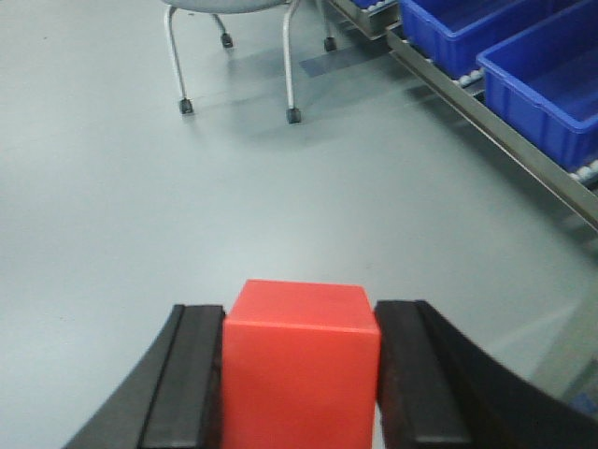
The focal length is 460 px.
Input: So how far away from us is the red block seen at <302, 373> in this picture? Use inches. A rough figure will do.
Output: 4 in
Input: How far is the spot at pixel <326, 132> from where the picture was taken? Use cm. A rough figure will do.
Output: 163 cm
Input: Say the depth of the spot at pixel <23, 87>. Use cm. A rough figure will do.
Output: 215 cm
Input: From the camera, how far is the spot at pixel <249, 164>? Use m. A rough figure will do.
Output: 1.59 m
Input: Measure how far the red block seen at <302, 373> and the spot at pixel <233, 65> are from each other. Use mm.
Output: 2040 mm
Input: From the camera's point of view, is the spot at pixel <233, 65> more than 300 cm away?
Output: no
